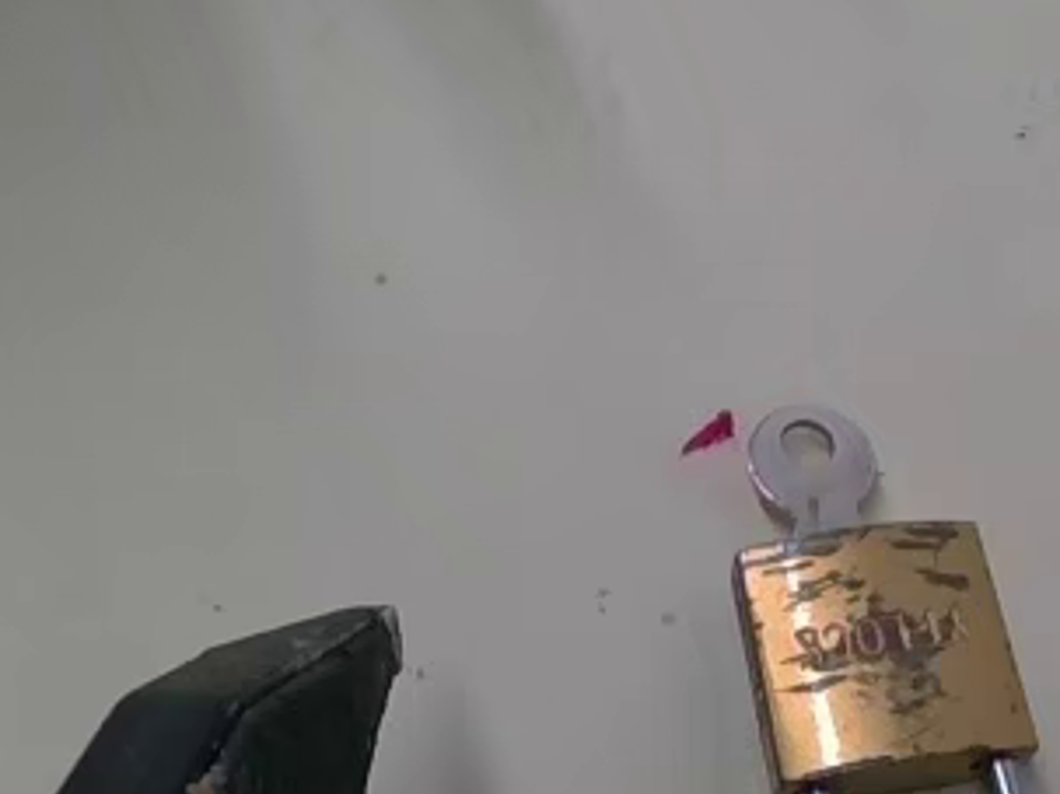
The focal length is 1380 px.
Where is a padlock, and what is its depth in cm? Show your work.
Pixel: (890, 687)
Endpoints: (762, 723), (1013, 660)
Span in the image = √((1013 − 762)² + (723 − 660)²) = 259 px
Real span ≈ 2.4 cm
Distance = focal length × real span / span in the image = 1380 × 2.4 / 259 = 12.8 cm
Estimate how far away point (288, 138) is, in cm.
16.2
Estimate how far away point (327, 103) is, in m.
0.165
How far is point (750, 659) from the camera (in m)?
0.132
